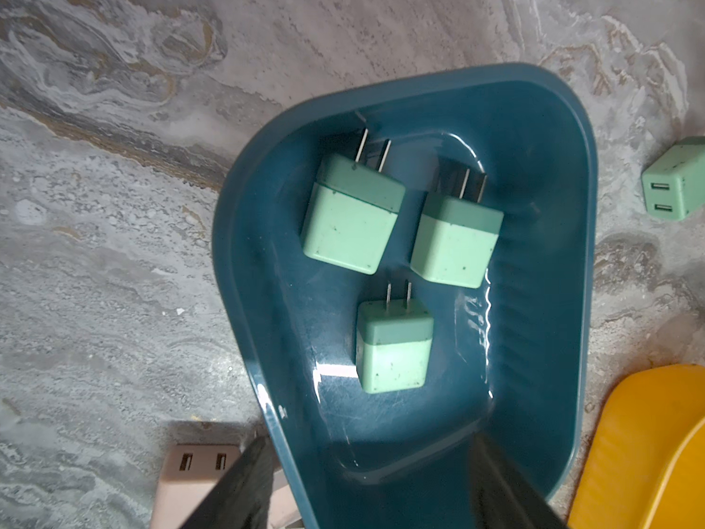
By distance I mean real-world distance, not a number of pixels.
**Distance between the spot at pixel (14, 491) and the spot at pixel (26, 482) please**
Approximately 7 millimeters.

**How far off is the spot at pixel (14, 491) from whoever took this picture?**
Approximately 175 millimeters.

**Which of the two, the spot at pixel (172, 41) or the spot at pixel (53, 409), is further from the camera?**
The spot at pixel (53, 409).

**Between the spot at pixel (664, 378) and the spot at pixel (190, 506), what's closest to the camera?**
The spot at pixel (190, 506).

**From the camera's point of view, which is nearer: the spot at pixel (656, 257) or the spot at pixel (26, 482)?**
The spot at pixel (26, 482).

